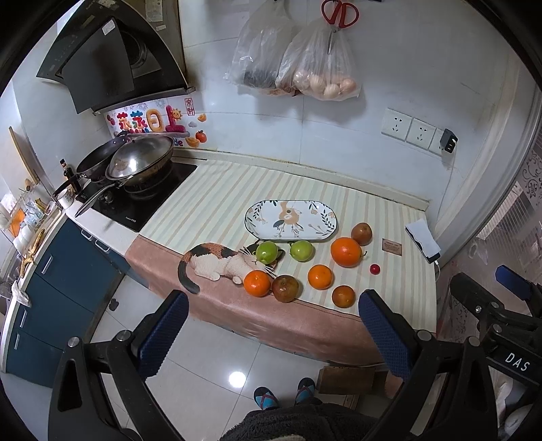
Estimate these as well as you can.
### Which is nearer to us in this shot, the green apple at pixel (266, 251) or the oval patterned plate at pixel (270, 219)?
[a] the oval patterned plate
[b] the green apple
[b]

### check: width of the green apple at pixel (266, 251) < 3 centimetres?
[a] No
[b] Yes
[a]

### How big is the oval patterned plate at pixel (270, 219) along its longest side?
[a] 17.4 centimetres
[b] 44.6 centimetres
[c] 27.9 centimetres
[c]

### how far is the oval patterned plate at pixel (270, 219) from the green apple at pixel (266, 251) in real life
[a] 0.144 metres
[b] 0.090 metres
[a]

